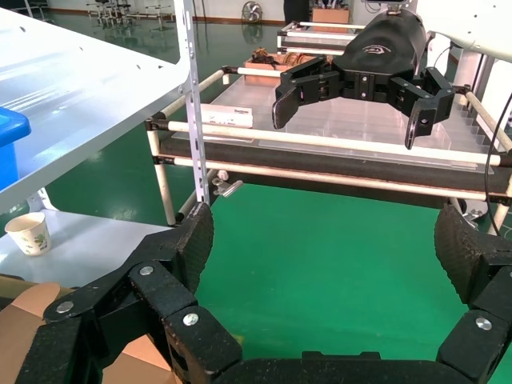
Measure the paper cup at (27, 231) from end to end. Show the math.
Actual size ≈ 9.4 cm
Edge pixels: (23, 215), (33, 255)
Apparent size = √((33 − 23)² + (255 − 215)²) = 41 px
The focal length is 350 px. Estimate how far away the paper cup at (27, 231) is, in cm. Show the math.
Depth = focal length × actual size ÷ apparent size = 350 × 9.4 ÷ 41 = 80.2 cm
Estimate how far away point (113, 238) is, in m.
0.860
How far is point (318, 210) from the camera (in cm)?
79.3
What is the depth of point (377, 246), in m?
0.701
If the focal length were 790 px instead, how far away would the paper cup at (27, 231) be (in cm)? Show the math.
Depth = focal length × actual size ÷ apparent size = 790 × 9.4 ÷ 41 = 181.1 cm
